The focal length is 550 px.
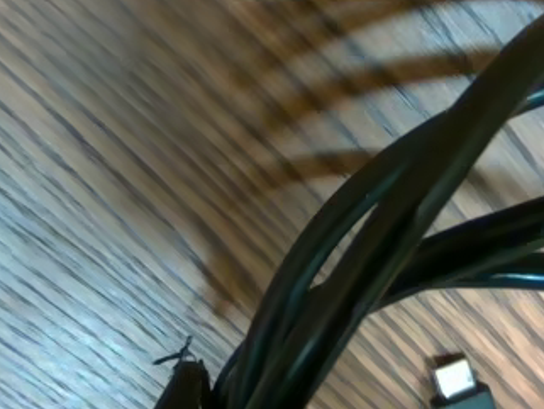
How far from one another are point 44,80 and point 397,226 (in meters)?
0.065

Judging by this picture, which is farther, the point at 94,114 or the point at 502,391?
the point at 502,391

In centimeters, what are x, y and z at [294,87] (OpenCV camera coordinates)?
(0.4, -2.0, 9.7)

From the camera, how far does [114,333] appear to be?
0.112 m

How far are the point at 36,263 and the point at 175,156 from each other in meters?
0.036

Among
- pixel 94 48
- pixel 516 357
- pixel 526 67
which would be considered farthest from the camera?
pixel 516 357

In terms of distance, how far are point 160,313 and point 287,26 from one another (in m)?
0.061

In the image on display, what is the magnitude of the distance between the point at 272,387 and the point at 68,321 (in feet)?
0.189

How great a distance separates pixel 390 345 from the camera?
117 millimetres

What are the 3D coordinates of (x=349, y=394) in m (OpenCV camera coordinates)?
(0.017, 0.041, 0.121)

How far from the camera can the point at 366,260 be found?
2.66 inches

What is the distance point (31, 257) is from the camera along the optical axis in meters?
0.105

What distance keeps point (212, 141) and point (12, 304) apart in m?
0.053

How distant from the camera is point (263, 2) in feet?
0.300

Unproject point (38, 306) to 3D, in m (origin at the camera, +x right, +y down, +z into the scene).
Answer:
(-0.048, 0.021, 0.109)

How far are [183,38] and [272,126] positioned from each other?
0.071 ft

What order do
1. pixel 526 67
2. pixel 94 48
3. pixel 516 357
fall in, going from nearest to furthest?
pixel 526 67
pixel 94 48
pixel 516 357

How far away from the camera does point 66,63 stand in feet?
0.303

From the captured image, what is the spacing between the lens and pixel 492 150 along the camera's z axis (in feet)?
0.339

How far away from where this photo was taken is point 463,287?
0.102 m

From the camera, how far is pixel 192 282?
109 mm

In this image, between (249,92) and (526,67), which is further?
(249,92)
